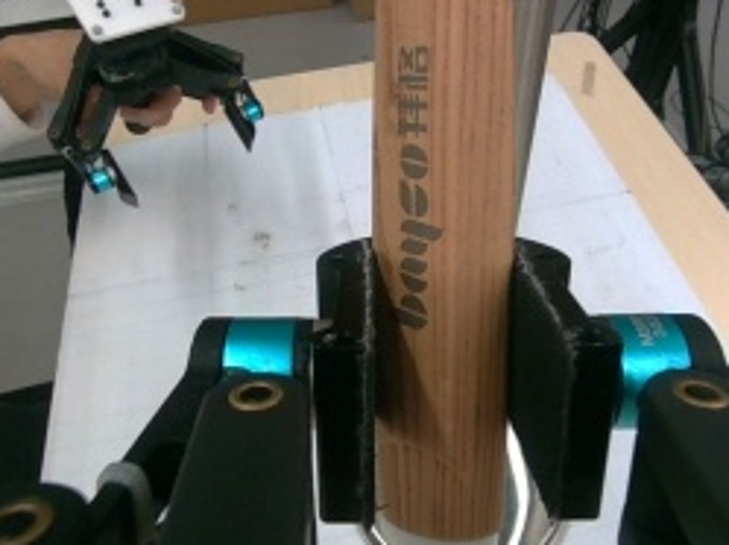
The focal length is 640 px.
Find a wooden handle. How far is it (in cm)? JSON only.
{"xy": [443, 101], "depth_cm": 8.6}
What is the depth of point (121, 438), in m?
0.45
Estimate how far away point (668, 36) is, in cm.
137.8
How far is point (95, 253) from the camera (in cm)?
56.6
